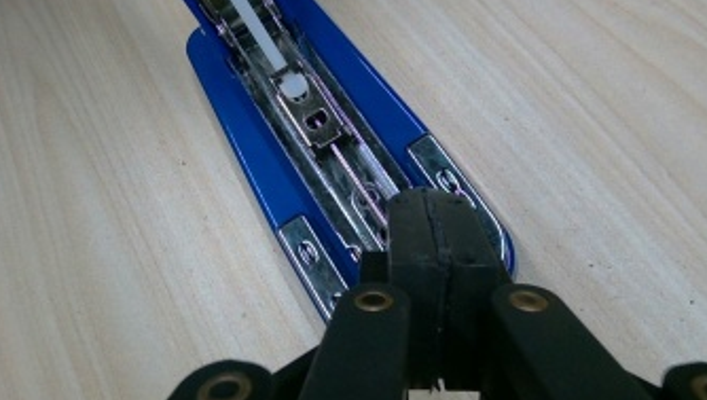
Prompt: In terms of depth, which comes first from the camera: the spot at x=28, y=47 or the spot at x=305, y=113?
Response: spot at x=305, y=113

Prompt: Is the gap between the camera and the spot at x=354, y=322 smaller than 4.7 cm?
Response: no

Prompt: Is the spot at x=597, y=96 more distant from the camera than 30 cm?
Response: no

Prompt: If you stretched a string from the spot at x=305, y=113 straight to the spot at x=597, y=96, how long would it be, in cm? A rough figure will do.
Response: 10

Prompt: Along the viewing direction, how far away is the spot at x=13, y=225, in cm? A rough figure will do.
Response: 17

